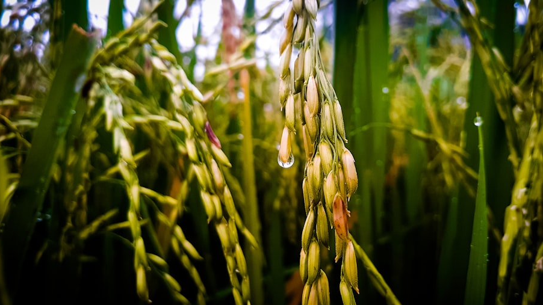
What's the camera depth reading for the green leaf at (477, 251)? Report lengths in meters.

~0.083 metres.

